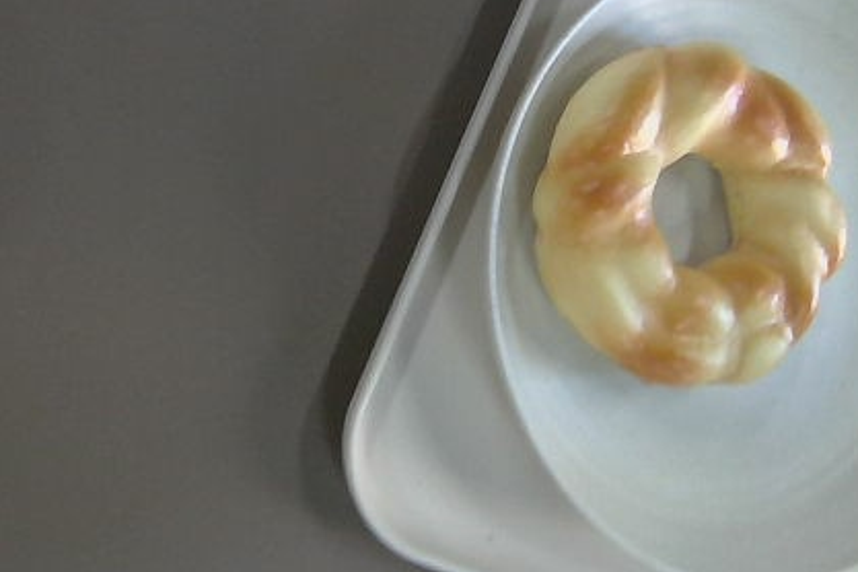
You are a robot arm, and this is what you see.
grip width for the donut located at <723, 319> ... 108mm
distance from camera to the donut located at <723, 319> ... 312mm
